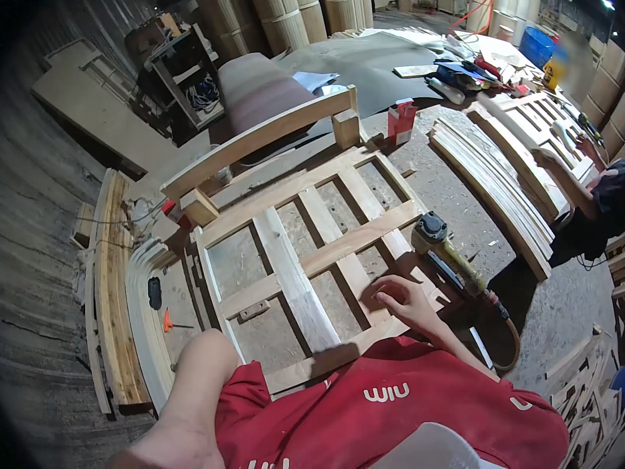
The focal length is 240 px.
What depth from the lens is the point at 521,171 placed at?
62.6 cm

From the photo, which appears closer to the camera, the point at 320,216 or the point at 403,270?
the point at 403,270

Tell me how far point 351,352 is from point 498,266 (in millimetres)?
472

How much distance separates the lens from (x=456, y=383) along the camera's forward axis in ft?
0.688

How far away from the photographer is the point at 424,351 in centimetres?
33.4

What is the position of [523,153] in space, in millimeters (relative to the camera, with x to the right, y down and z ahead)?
(856, -347, 656)

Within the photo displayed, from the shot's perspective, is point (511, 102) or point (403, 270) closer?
point (403, 270)

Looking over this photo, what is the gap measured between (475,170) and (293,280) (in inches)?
25.44

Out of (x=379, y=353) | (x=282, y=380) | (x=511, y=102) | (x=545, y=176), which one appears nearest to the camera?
(x=379, y=353)

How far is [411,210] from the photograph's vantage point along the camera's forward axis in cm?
59.7

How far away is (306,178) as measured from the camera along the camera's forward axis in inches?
27.78

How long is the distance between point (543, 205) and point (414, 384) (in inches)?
32.50

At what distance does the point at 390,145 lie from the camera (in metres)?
0.728

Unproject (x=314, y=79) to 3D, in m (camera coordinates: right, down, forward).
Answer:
(-0.002, -0.701, 0.923)

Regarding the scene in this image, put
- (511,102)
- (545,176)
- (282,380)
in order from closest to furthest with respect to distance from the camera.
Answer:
(282,380) < (545,176) < (511,102)

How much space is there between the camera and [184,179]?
618 mm

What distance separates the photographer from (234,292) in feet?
2.042

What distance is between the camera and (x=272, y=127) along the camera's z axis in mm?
626

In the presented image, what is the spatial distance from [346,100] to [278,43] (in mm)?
1541

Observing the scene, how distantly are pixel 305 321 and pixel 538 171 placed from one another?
1000 millimetres

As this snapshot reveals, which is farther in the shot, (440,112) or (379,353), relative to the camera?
(440,112)

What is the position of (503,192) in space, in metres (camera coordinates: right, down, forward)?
(0.590, -0.138, 0.563)

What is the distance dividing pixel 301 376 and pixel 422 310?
334mm
